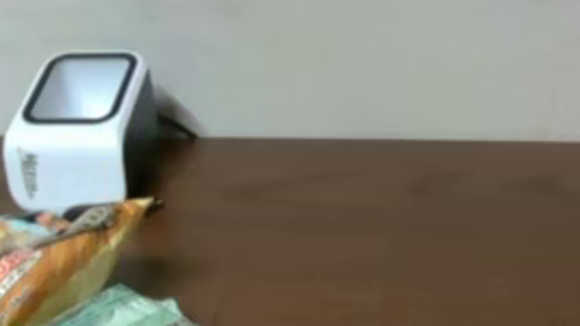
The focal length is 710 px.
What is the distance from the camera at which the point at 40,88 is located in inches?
21.22

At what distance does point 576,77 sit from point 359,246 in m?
0.253

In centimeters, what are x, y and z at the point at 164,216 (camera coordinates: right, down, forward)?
(-8.9, 3.9, 51.0)

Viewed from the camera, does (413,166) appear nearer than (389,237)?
No

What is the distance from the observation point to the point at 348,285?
415 mm

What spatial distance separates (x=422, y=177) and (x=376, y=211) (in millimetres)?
66

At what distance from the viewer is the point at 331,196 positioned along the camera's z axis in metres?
0.519

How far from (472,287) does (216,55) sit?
0.310 m

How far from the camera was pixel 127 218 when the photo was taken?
38.2cm

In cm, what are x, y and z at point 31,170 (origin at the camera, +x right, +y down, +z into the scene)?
(-17.9, 0.7, 50.4)

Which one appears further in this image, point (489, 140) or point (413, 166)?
point (489, 140)

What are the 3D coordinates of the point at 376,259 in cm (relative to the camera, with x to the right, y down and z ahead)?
(5.5, 6.1, 43.8)

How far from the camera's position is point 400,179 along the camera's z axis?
53.9 centimetres

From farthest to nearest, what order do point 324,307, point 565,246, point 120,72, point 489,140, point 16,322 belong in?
point 489,140
point 120,72
point 565,246
point 324,307
point 16,322

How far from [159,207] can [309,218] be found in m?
0.112

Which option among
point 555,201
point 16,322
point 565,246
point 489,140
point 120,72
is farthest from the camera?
point 489,140

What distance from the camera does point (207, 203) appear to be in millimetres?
524

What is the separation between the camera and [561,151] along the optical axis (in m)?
0.568

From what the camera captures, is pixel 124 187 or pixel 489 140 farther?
pixel 489 140

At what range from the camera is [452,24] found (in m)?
0.570

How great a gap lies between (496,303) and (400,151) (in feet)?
0.709

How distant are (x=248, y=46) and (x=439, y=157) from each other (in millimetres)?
182

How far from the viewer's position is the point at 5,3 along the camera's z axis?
61.6cm
